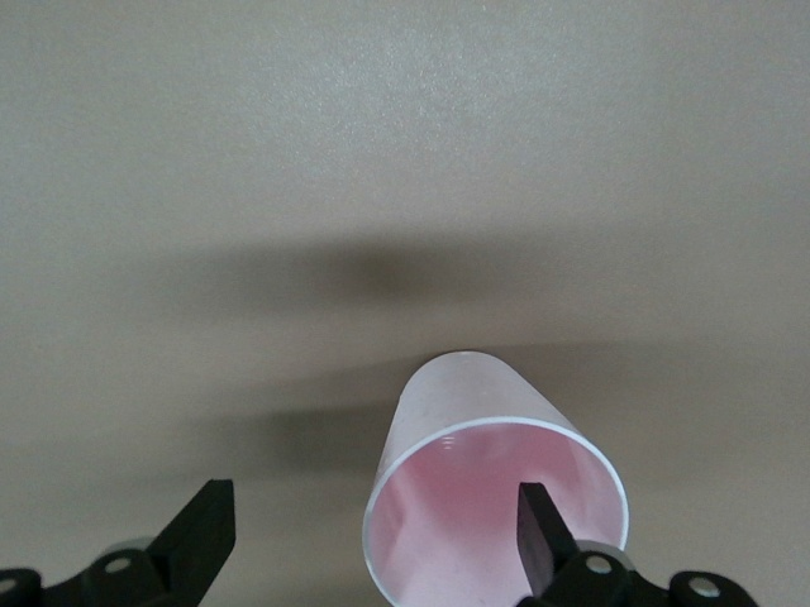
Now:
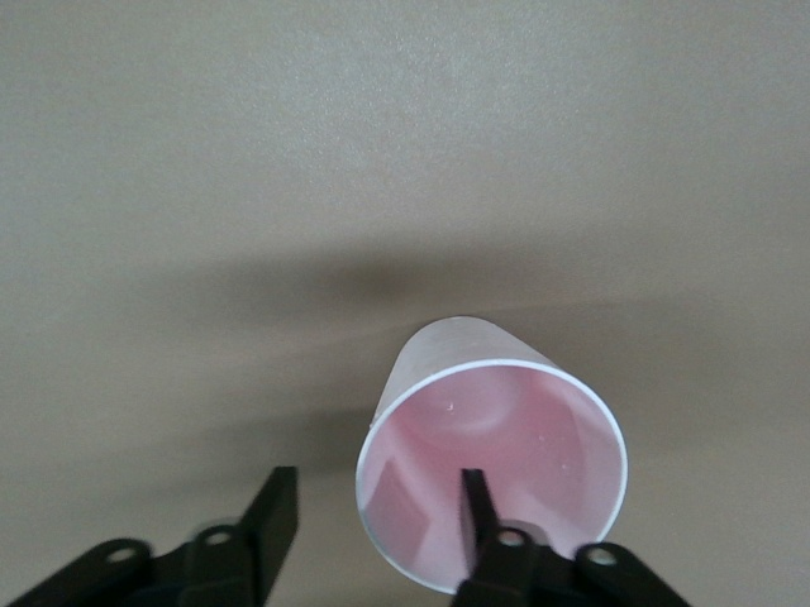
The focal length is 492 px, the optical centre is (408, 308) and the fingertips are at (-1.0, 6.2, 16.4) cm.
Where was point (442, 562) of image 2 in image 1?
[441, 604]
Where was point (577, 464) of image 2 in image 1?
[577, 512]
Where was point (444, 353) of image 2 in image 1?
[455, 401]
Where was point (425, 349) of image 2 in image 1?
[435, 392]
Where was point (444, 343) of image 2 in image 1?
[454, 387]
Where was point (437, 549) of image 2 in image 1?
[435, 588]
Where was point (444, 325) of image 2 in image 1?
[453, 362]
